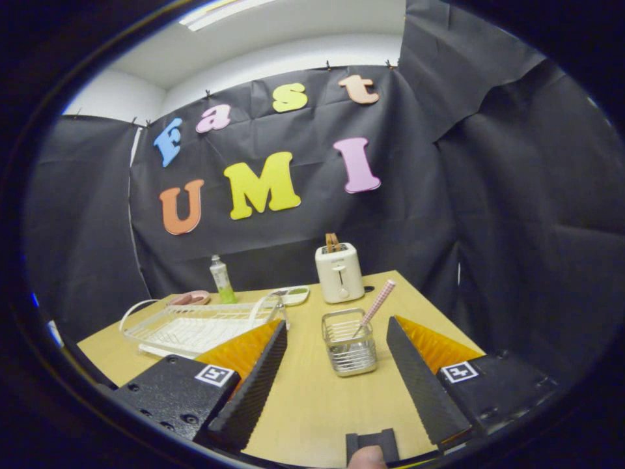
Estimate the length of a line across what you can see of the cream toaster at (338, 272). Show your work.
Actual span ≈ 12.0 cm
Endpoints: (318, 276), (360, 268)
Apparent span = sqrt((360 - 318)^2 + (276 - 268)^2) = 43 px
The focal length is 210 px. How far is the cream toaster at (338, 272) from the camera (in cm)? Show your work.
Depth = focal length * actual span / apparent span = 210 * 12.0 / 43 = 58.6 cm
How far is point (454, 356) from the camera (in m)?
0.080
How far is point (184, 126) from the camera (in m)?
0.800
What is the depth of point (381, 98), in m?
0.826
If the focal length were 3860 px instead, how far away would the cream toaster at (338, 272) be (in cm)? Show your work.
Depth = focal length * actual span / apparent span = 3860 * 12.0 / 43 = 1077.2 cm
